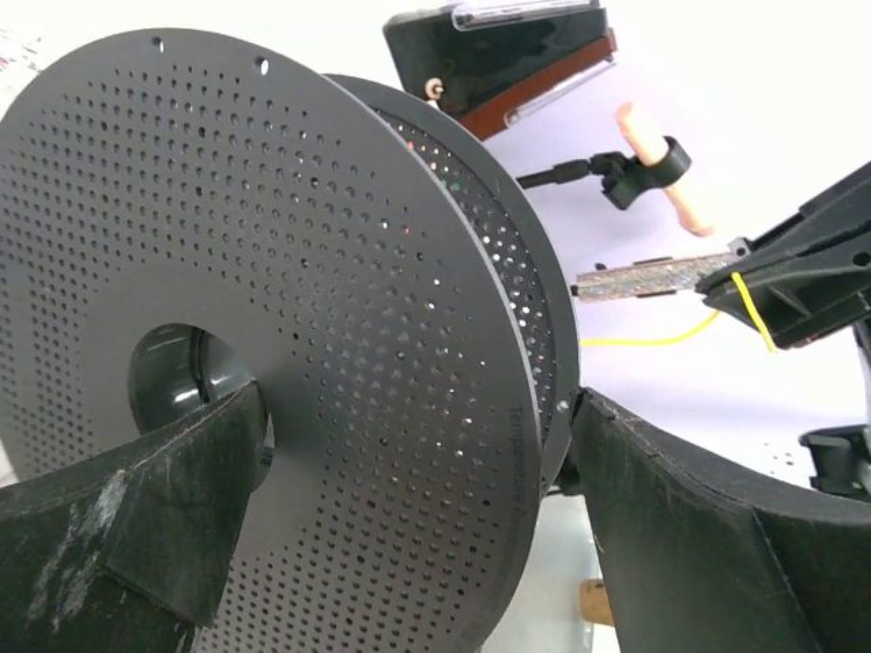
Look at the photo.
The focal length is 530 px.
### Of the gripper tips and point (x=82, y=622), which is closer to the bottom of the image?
Point (x=82, y=622).

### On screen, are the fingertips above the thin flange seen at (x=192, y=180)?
No.

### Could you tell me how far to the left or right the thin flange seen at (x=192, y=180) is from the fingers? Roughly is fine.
Left 5 cm.

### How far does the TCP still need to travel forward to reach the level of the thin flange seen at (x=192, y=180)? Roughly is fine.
3 cm.

